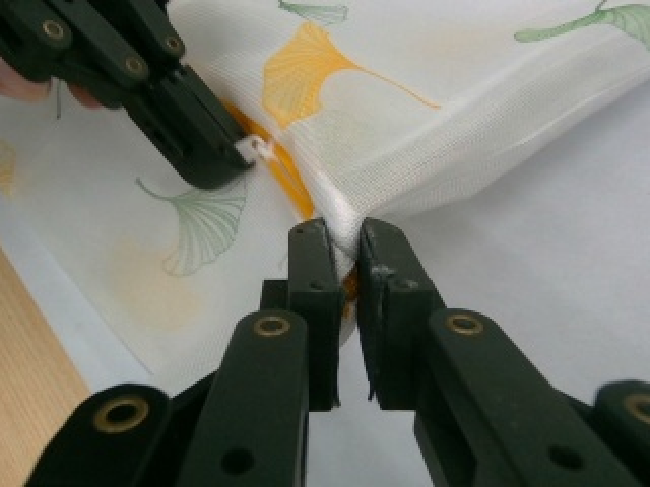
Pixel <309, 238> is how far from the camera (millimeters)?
~97 millimeters.
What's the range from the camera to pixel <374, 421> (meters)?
~0.148 meters.
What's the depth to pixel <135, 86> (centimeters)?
~13.4 centimeters.
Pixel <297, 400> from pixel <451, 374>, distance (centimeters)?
~2.2 centimeters.
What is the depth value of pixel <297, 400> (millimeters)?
~56 millimeters.
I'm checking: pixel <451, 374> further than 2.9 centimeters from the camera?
Yes.
